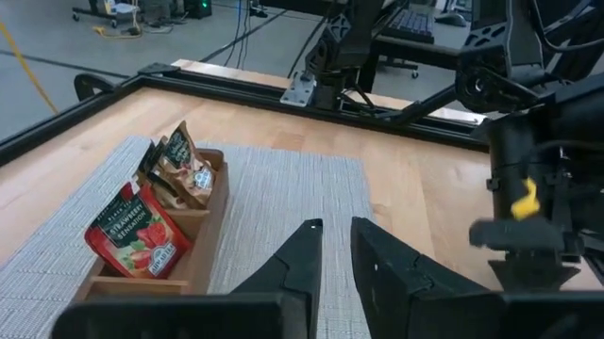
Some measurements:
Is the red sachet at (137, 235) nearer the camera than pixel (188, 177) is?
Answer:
Yes.
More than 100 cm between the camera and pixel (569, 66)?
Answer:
No.
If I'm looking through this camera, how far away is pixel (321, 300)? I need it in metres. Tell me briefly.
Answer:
The z-distance from the camera to pixel (321, 300) is 0.284 m.
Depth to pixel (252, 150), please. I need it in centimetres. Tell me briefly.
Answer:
Along the camera's viewing axis, pixel (252, 150) is 47.2 cm out.
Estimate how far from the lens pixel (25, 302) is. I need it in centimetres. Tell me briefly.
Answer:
The z-distance from the camera to pixel (25, 302) is 25.4 cm.
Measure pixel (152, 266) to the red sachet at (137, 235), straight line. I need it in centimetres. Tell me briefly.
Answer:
The distance from pixel (152, 266) to the red sachet at (137, 235) is 2.9 cm.
